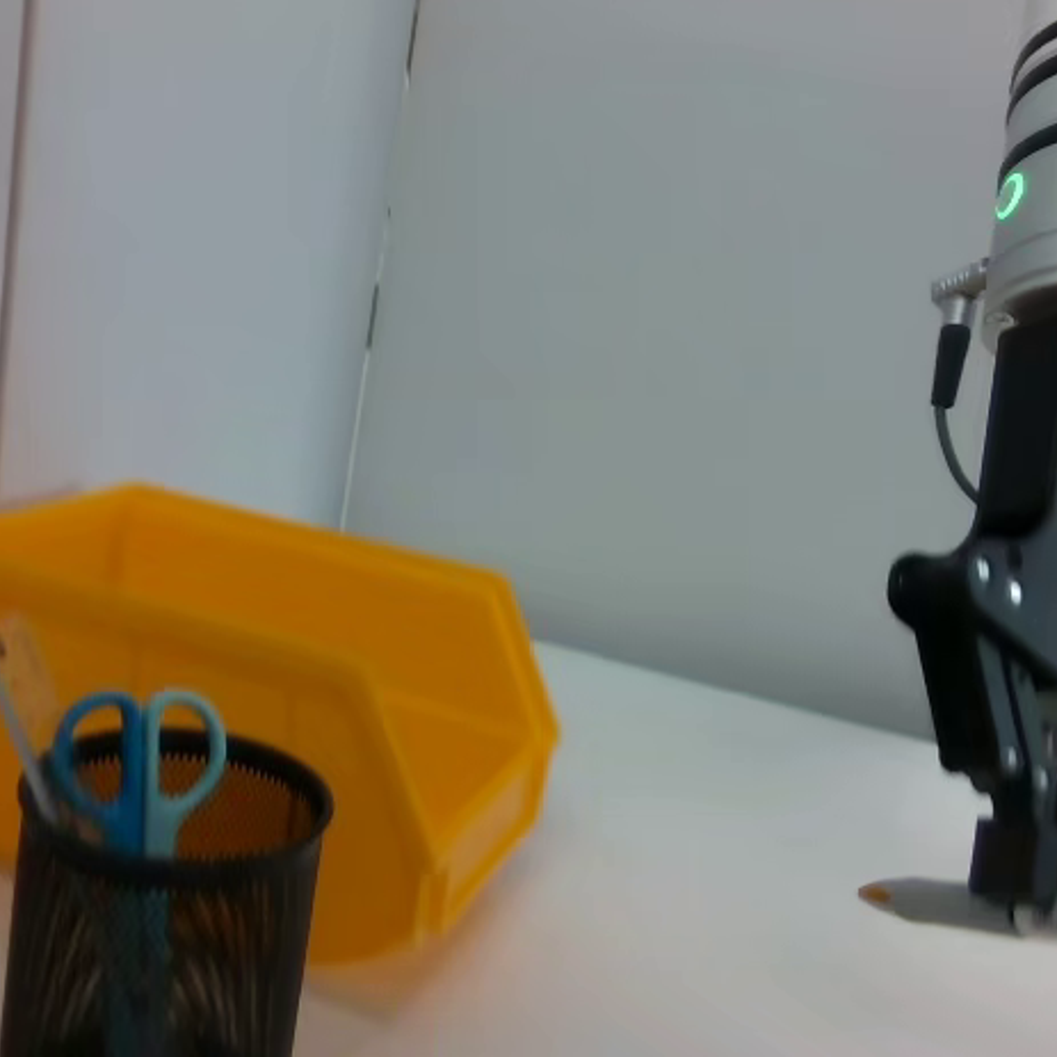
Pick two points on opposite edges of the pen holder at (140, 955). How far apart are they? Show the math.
Actual size ≈ 7.6 cm
Edge pixels: (15, 888), (311, 912)
Size in pixels = √((311 − 15)² + (912 − 888)²) = 297 px
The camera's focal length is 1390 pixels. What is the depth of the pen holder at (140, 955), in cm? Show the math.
Depth = focal length × actual size / size in pixels = 1390 × 7.6 / 297 = 35.6 cm
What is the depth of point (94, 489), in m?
0.651
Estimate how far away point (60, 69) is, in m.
0.545
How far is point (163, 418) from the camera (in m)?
0.703
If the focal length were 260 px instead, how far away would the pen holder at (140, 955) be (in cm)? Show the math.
Depth = focal length × actual size / size in pixels = 260 × 7.6 / 297 = 6.7 cm
